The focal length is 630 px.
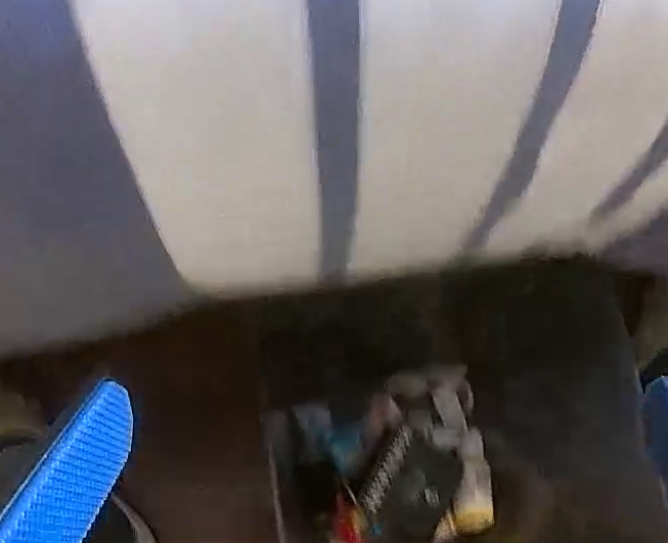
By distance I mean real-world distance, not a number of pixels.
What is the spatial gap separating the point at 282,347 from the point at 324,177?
36.7cm

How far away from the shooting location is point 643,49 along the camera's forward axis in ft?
0.42

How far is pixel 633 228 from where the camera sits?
257 mm

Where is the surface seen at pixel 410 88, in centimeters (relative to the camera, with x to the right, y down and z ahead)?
(1.6, -3.9, 12.9)

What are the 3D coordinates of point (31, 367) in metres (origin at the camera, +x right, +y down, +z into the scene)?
(-0.253, 0.085, 0.481)

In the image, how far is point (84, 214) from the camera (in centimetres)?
14.4

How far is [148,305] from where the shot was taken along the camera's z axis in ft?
0.66

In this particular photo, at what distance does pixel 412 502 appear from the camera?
0.47 m

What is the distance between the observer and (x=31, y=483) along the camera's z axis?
0.08 m

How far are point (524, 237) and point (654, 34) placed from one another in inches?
4.47

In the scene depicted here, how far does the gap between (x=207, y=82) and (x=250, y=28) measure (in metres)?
0.01

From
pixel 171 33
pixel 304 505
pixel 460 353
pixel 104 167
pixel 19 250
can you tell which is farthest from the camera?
pixel 460 353

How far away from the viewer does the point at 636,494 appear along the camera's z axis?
304mm

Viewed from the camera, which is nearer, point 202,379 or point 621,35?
point 621,35

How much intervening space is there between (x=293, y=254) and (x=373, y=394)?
326 millimetres

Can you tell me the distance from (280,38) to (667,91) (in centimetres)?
10.4

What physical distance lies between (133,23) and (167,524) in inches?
17.43

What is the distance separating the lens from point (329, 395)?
493mm

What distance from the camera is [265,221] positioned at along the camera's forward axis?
165 millimetres

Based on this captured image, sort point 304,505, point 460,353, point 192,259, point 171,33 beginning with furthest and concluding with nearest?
point 460,353
point 304,505
point 192,259
point 171,33

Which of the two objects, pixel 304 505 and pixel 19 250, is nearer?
pixel 19 250

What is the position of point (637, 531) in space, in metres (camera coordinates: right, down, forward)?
(0.158, 0.145, 0.291)

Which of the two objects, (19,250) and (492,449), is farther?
(492,449)
